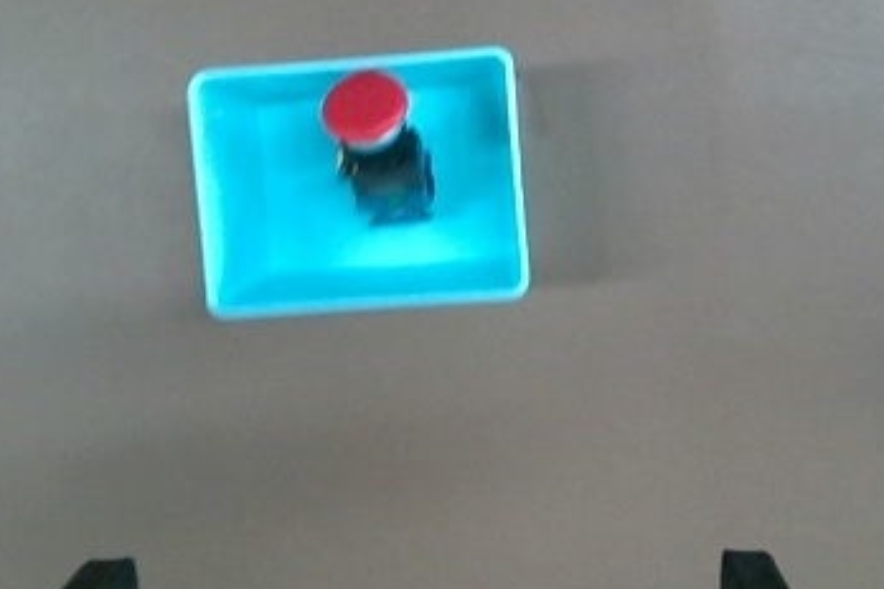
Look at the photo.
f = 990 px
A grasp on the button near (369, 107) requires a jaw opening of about 3.6 centimeters.
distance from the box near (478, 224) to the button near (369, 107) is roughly 10.3 centimeters
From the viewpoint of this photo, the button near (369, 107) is 41.9 centimeters away.
